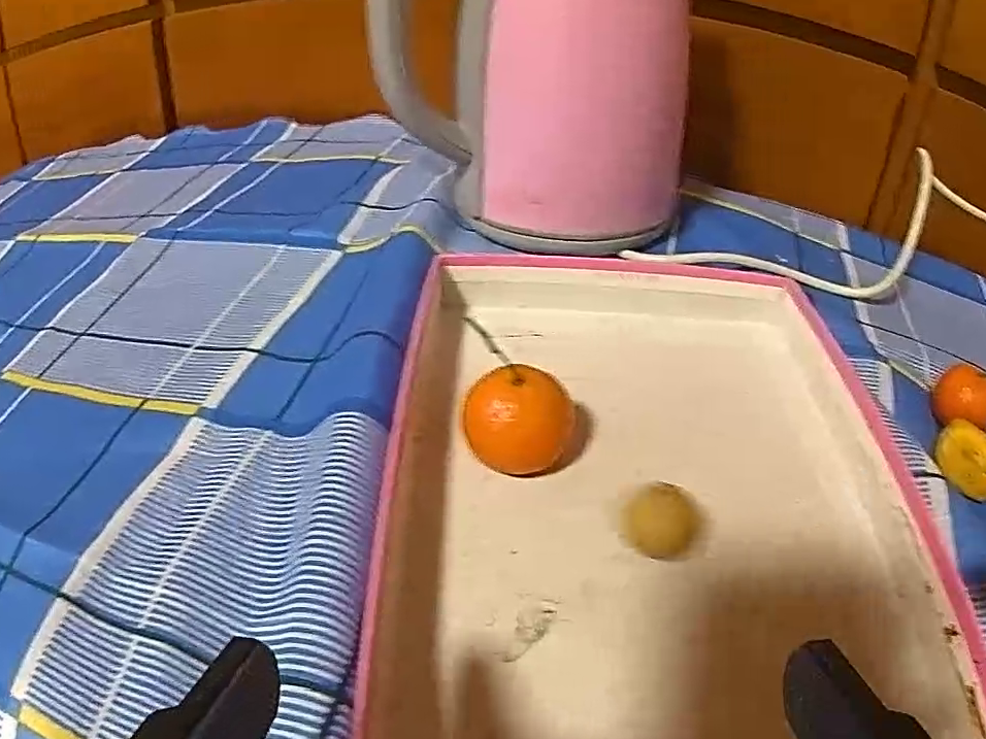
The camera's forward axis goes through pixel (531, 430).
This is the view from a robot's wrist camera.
Input: Relative to the camera, where is the pink kettle? Axes are x forward, y left, z up; units are centimeters.
Output: [27.1, -2.2, 22.0]
Input: Locate the tangerine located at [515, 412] in 3D relative to the camera. Output x, y, z in centimeters, where the axes are x forward, y left, z up.
Output: [21.8, 0.5, 1.6]
